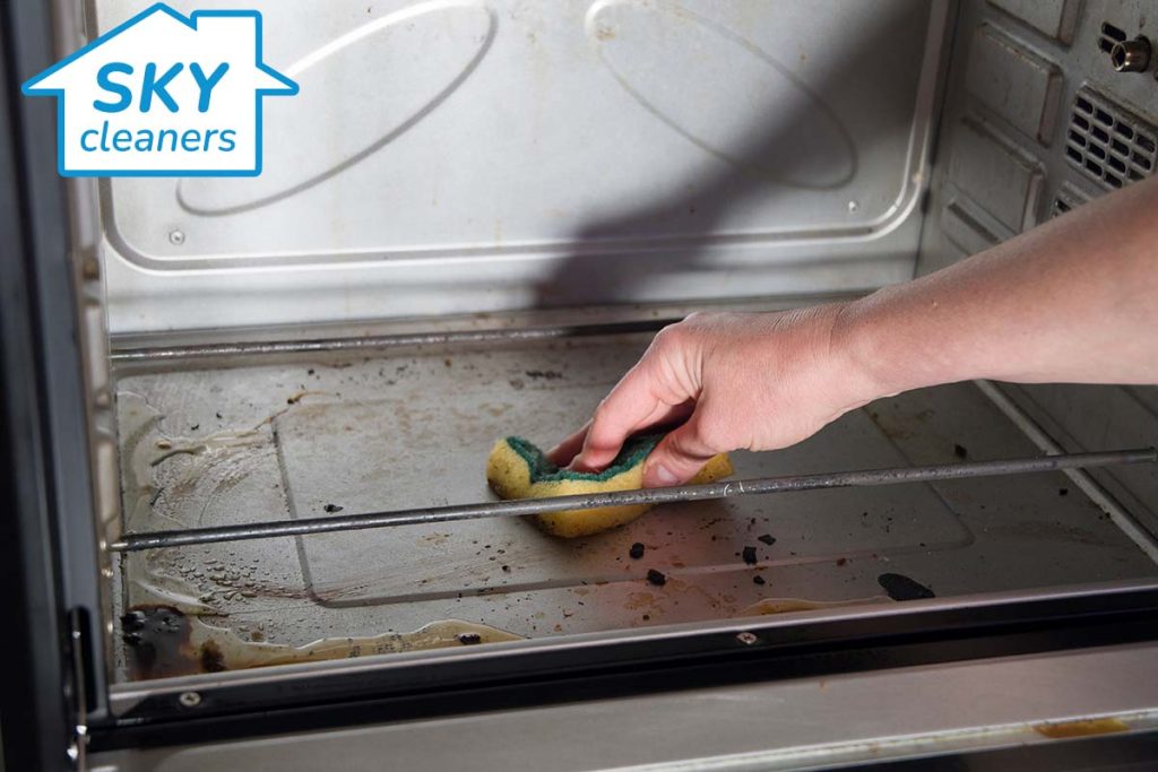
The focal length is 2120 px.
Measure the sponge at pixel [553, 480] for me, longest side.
10 cm
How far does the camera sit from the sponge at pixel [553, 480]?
84 cm
